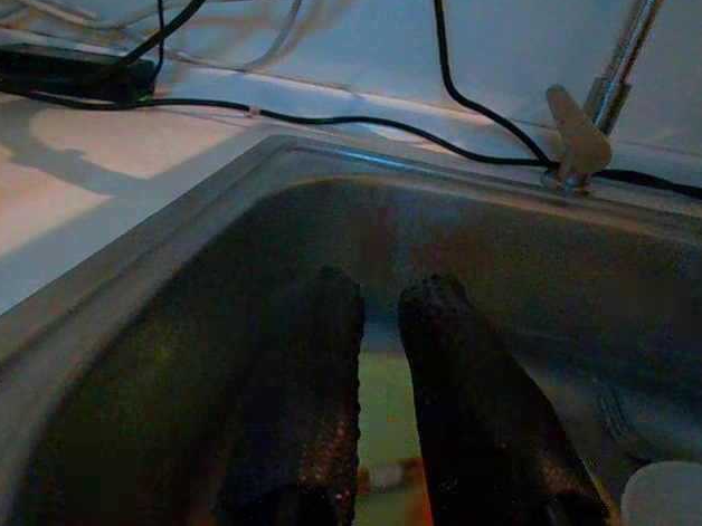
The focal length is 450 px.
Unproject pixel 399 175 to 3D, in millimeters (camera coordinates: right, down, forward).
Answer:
(39, -70, 358)

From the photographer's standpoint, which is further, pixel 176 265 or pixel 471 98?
pixel 471 98

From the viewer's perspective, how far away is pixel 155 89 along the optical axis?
0.44m

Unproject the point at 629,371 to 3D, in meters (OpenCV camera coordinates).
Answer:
(0.242, 0.094, 0.386)

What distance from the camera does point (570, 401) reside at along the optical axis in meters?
0.39

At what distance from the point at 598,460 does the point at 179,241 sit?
0.35 metres

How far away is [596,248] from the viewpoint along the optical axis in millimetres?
350

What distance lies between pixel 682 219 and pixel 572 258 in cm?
9.5

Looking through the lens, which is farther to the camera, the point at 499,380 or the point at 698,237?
the point at 698,237

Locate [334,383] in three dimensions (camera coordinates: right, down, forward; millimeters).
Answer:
(-2, 17, 64)

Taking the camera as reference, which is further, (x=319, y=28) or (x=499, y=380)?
(x=319, y=28)

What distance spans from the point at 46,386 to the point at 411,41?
1.257 feet

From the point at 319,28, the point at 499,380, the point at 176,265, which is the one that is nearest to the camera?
the point at 499,380

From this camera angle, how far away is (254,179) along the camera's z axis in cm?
30.9

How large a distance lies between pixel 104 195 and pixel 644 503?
0.39 m

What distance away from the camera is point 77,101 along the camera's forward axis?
0.40 metres

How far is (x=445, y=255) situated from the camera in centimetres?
37.1

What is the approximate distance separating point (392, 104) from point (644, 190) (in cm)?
24.3

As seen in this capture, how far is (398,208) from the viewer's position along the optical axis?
0.36 meters

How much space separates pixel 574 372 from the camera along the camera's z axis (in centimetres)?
40.0

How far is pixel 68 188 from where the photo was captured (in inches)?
10.11

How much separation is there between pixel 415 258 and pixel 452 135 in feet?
0.42

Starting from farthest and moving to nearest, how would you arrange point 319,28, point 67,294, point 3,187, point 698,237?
point 319,28, point 698,237, point 3,187, point 67,294
